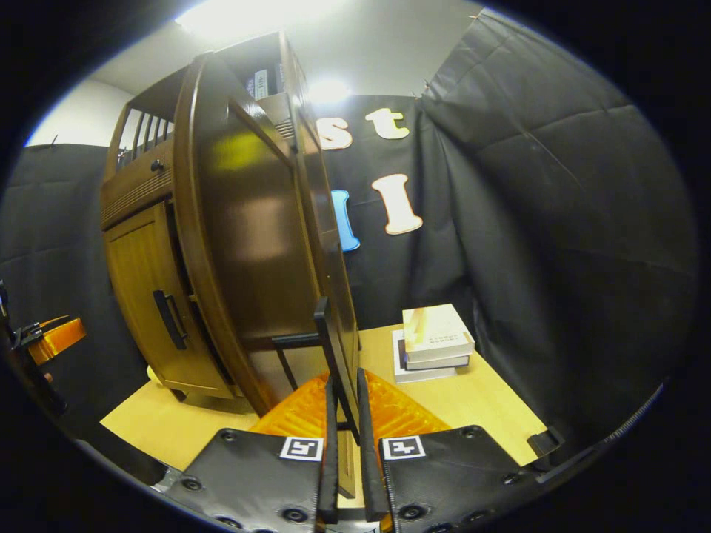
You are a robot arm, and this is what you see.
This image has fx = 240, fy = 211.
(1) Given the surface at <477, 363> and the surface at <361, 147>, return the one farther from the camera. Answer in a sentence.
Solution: From the camera's viewpoint, the farther of the surface at <477, 363> and the surface at <361, 147> is the surface at <361, 147>.
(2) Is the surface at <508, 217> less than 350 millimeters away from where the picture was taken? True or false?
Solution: false
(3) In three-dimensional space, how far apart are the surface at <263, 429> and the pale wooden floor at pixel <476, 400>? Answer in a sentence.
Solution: The distance of the surface at <263, 429> from the pale wooden floor at pixel <476, 400> is about 547 millimeters.
